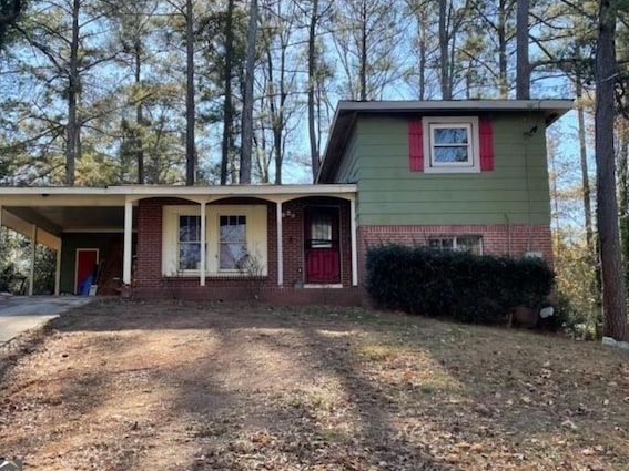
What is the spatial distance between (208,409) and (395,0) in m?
21.8

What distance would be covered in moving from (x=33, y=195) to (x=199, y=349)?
8539 mm

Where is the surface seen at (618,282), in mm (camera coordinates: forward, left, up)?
(11773, -5919, -906)

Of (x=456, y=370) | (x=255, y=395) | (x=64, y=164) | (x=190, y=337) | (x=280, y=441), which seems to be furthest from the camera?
(x=64, y=164)

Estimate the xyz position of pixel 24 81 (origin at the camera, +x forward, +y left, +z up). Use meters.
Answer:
(22.43, 11.05, 5.89)

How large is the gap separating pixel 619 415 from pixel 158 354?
4743mm

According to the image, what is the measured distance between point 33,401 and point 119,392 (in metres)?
0.73

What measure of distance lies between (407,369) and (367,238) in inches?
258

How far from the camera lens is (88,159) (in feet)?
80.9

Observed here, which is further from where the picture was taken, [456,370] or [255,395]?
[456,370]

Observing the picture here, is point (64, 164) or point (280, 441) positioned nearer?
point (280, 441)

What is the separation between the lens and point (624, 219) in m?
17.5

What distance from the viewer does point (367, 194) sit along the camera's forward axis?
12.8 m

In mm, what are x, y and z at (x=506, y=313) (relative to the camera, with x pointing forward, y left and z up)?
(11233, -3578, -1448)

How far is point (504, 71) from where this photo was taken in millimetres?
21146

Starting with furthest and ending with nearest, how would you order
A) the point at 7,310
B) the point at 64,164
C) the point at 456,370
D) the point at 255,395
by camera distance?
the point at 64,164
the point at 7,310
the point at 456,370
the point at 255,395

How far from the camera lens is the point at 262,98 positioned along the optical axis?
1069 inches

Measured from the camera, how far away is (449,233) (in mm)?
12814

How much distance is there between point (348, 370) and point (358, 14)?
71.1 feet

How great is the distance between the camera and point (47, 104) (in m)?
23.3

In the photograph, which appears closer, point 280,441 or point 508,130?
point 280,441

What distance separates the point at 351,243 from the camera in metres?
14.1

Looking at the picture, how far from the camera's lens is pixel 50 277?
23.8m
